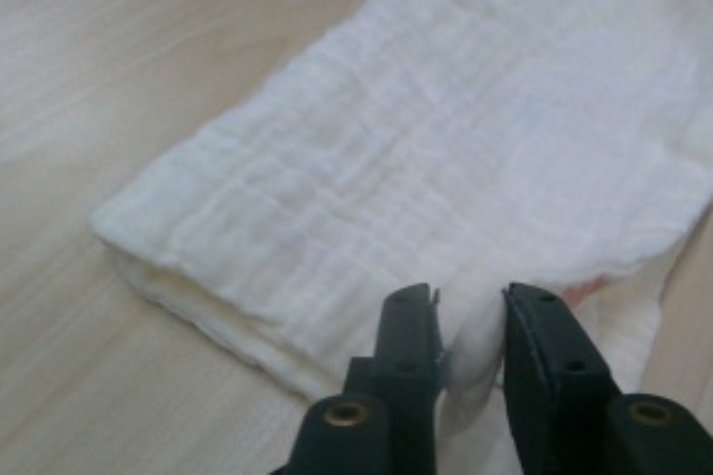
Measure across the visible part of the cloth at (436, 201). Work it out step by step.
True size: about 14.3 cm
Opposite edges: (217, 120), (662, 285)
Apparent size = sqrt((662 - 217)^2 + (285 - 120)^2) = 475 px
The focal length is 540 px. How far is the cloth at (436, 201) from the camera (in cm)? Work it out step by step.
Distance = focal length * true size / apparent size = 540 * 14.3 / 475 = 16.3 cm
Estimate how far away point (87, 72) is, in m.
0.18
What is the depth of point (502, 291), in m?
0.12
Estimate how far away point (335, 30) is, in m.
0.19
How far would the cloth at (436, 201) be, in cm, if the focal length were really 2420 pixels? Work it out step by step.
Distance = focal length * true size / apparent size = 2420 * 14.3 / 475 = 72.9 cm
